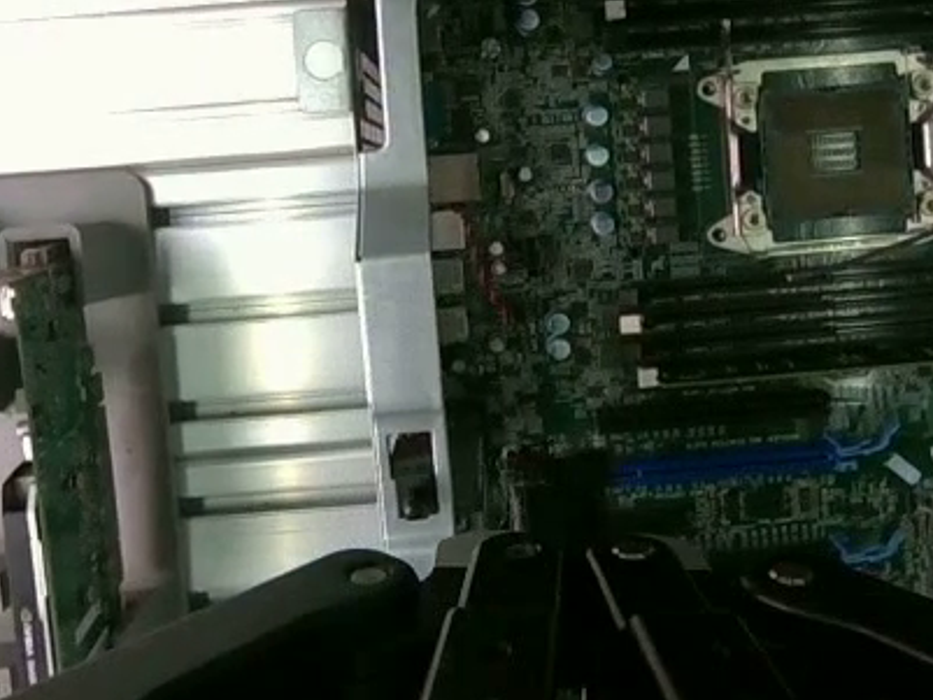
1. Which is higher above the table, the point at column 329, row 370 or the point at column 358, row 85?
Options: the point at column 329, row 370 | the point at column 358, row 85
the point at column 358, row 85
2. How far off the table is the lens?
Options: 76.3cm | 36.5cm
36.5cm
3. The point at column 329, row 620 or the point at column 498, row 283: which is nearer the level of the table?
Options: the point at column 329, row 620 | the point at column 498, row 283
the point at column 498, row 283
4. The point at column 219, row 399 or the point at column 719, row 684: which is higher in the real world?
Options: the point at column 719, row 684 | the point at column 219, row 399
the point at column 719, row 684
